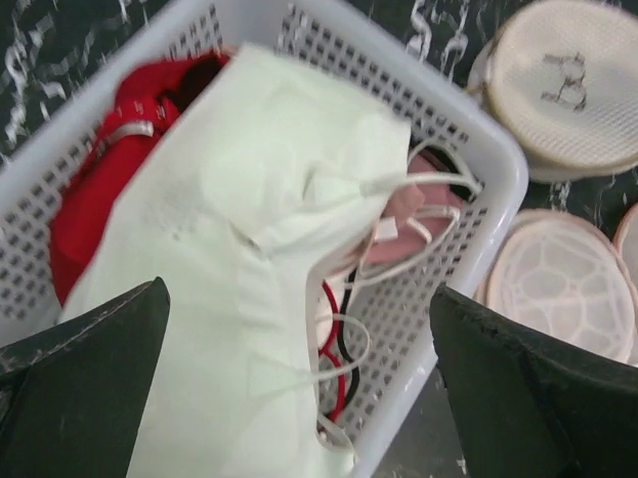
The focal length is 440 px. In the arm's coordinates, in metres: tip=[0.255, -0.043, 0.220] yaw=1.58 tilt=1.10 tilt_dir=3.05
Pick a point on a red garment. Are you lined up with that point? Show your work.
Red garment: pixel (95, 191)
Going straight down, the gripper lands at: (261, 309)
Offset right in the image ~ -0.094 m
Offset up in the image ~ 0.062 m
Image right, in the arm's axes = (cos(yaw), sin(yaw)) = (cos(1.58), sin(1.58)) = (-0.009, 1.000)
Image up, in the arm's axes = (-sin(yaw), cos(yaw)) = (-1.000, -0.009)
Move = offset right * image right + offset up * image up = -0.094 * (-0.009, 1.000) + 0.062 * (-1.000, -0.009) = (-0.061, -0.095) m
Goal = tip + move = (0.255, -0.043) + (-0.061, -0.095) = (0.194, -0.138) m
Length of the move = sqrt((-0.061)**2 + (-0.095)**2) = 0.113 m
Lined up (within 0.02 m)? 0.113 >= 0.02, so no
